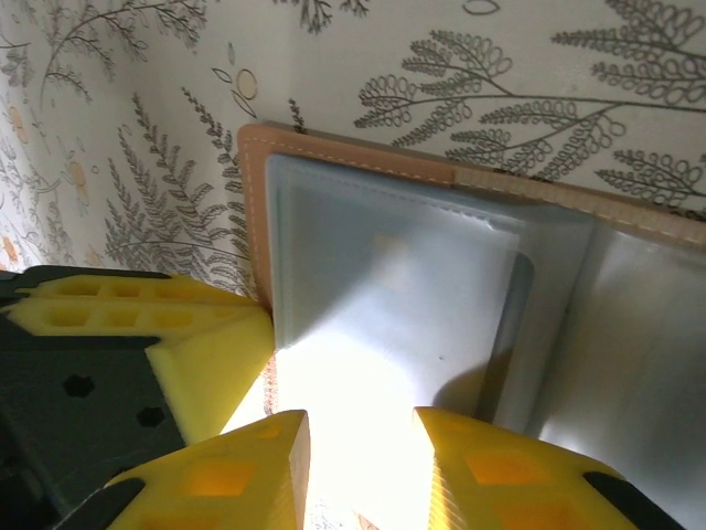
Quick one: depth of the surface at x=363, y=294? 9 cm.
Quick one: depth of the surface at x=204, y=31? 11 cm.
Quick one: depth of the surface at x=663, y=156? 6 cm.
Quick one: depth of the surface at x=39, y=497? 11 cm.
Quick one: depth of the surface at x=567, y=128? 7 cm.
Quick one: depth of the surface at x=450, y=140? 8 cm.
